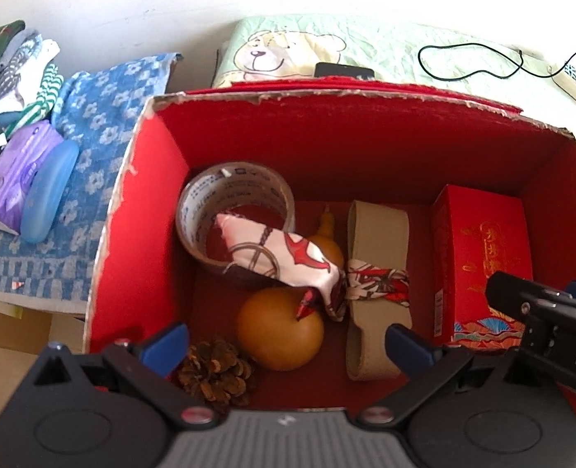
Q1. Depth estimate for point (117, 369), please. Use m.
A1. Somewhere near 0.071 metres.

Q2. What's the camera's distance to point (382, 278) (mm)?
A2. Somewhere near 203 millimetres.

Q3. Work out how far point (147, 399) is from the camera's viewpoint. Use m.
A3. Approximately 0.062 metres.

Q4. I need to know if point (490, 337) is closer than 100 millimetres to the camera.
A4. no

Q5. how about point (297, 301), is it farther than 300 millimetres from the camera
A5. no

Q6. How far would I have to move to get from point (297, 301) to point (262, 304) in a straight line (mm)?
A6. 21 millimetres or so.

